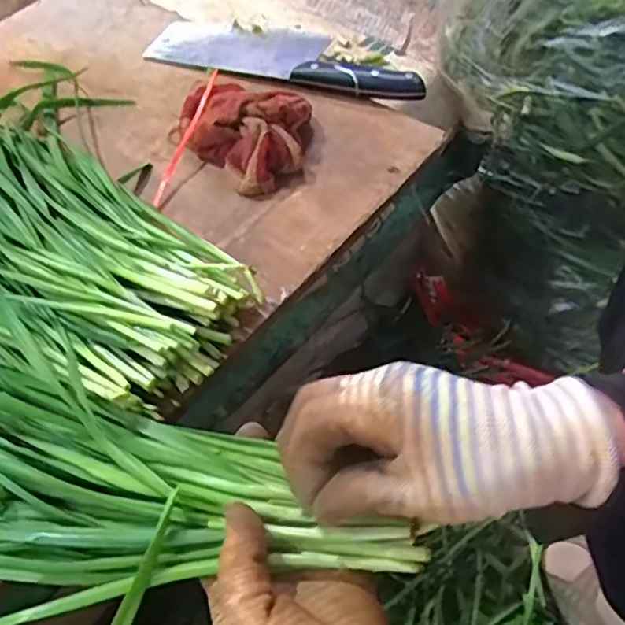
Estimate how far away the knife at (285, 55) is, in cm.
60.5
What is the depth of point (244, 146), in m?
0.507
